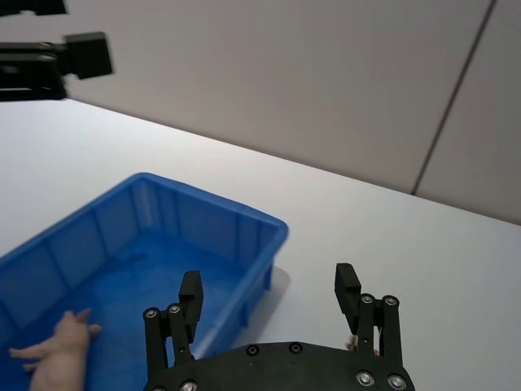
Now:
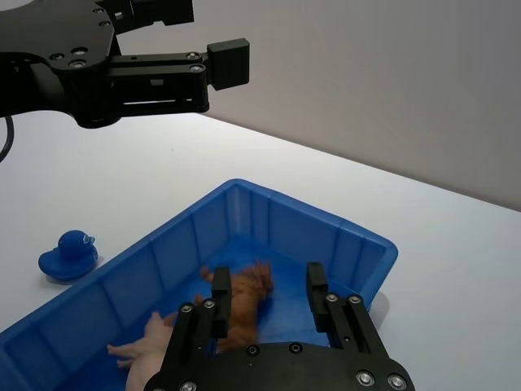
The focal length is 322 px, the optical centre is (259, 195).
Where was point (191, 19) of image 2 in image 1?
[64, 11]
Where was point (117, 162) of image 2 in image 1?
[19, 162]
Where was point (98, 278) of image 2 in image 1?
out of view
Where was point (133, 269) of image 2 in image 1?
[27, 267]
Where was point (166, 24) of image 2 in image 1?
[37, 13]
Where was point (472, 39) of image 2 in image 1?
[354, 42]
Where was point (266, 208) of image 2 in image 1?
[172, 200]
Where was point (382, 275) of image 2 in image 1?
[272, 251]
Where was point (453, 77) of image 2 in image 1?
[342, 76]
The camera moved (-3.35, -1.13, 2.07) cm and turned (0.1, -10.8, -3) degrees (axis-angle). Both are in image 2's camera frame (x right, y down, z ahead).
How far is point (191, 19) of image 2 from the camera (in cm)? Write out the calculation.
Match in image 1: (64, 11)
Lens distortion: small
Corrected for the turn = (64, 11) rotated by (-0.1, 10.8, 3) degrees = (148, 20)
Disparity in x = 148 − 191 = -43 px
Pixels from centre = 148 − 259 = -111 px
Depth = (focal length × move right − pixels from centre × move ahead) / disparity = (322 × (-3.35) − (-111) × 2.07) / (-43) = (-1078.7 − (-229.77)) / (-43) = -848.93 / (-43) = 19.7 cm
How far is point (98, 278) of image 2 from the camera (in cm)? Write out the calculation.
Match in image 1: out of view, so can't triangulate
Depth by eye ≈ 24.1 cm
